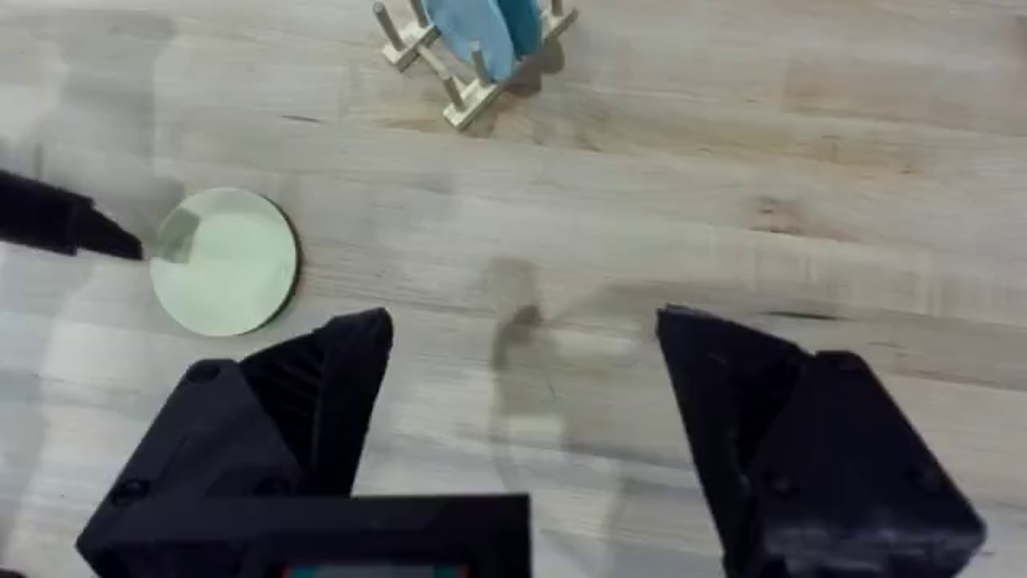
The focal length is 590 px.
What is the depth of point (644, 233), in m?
0.437
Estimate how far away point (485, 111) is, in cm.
45.1
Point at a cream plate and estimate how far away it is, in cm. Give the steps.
Position in the image: (225, 262)
Edges: (203, 334), (248, 190)
Size in the image = √((248 - 203)² + (334 - 190)²) = 151 px
Real size ≈ 11.7 cm
Depth = focal length · real size / size in the image = 590 · 11.7 / 151 = 45.7 cm
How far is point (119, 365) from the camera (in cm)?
45.6
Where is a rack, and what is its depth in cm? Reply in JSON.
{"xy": [475, 100], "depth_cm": 43.7}
